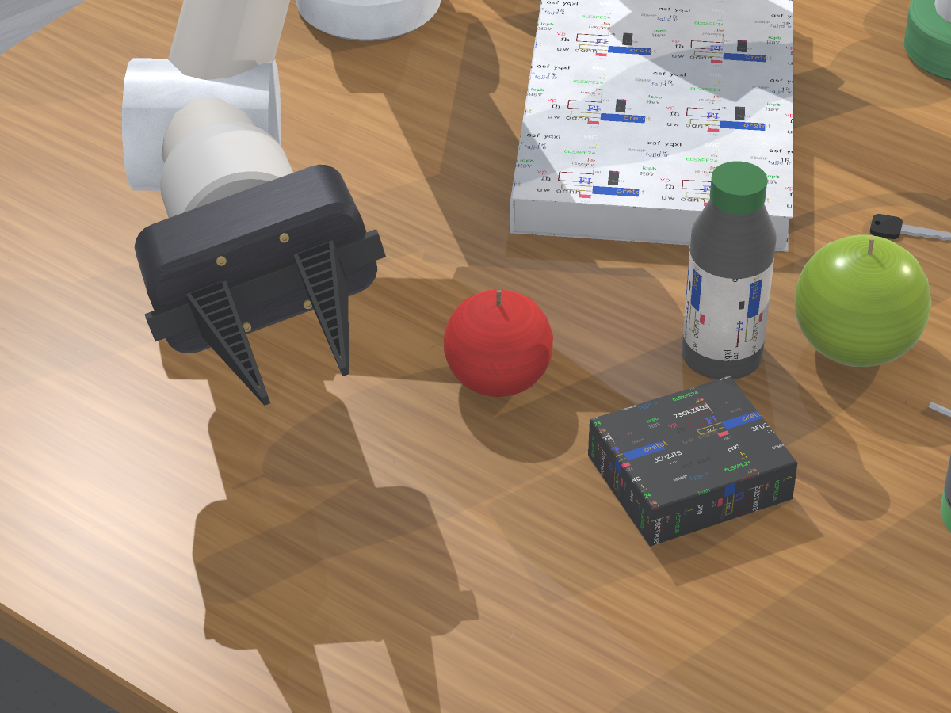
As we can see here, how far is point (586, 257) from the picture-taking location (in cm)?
135.3

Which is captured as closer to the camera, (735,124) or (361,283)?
(361,283)

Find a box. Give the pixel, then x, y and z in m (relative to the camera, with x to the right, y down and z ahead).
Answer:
(691, 459), at (0.114, 0.055, 1.184)

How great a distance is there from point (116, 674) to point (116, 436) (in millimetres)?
171

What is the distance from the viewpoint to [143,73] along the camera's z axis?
128.0cm

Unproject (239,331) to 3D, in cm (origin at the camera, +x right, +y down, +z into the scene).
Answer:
(-11.6, -1.2, 110.3)

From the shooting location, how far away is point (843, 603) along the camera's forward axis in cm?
114.8

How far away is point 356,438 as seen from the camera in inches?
48.71

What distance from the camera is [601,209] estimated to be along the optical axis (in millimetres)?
1353

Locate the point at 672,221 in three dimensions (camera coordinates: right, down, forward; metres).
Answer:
(0.119, -0.082, 1.353)

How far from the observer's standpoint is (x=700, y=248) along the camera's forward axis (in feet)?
4.006

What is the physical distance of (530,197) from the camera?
1.353m

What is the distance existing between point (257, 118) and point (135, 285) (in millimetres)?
138

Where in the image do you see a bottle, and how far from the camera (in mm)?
(729,276), 1221 mm

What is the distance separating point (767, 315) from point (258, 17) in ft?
1.100

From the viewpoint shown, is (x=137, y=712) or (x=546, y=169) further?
(x=546, y=169)

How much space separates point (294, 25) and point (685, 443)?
499mm

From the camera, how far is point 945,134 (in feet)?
4.742

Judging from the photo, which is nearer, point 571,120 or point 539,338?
point 539,338
